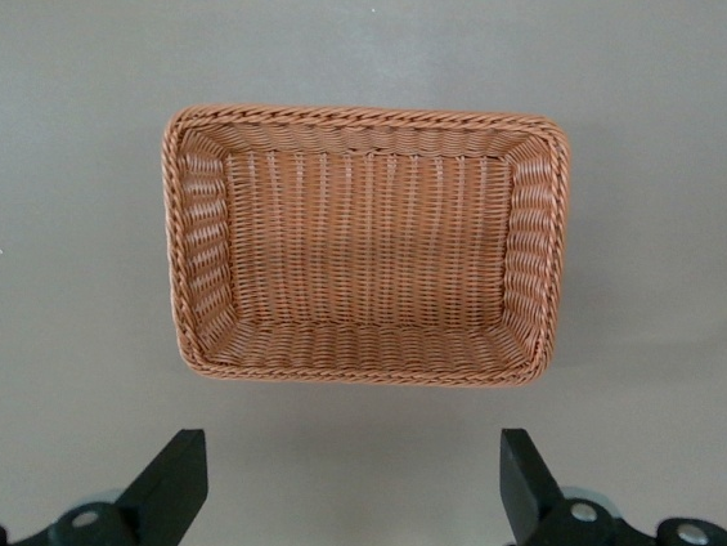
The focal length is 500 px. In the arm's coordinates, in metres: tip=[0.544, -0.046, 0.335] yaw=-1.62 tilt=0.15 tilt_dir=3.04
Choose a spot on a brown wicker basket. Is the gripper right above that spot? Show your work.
Brown wicker basket: pixel (351, 245)
Spot straight below the gripper: (377, 233)
Gap right in the picture ≈ -0.026 m
Gap up in the picture ≈ -0.010 m
Picture right, in the arm's axes = (cos(yaw), sin(yaw)) = (cos(-1.62), sin(-1.62)) = (-0.049, -0.999)
Picture up, in the arm's axes = (-sin(yaw), cos(yaw)) = (0.999, -0.049)
Move = gap right × picture right + gap up × picture up = -0.026 × (-0.049, -0.999) + (-0.010) × (0.999, -0.049) = (-0.009, 0.026) m
New position = tip + move = (0.544, -0.046) + (-0.009, 0.026) = (0.535, -0.020) m
Distance to move = √((-0.009)² + 0.026²) = 0.028 m
Lined up (within 0.02 m)? 0.028 ≥ 0.02, so no
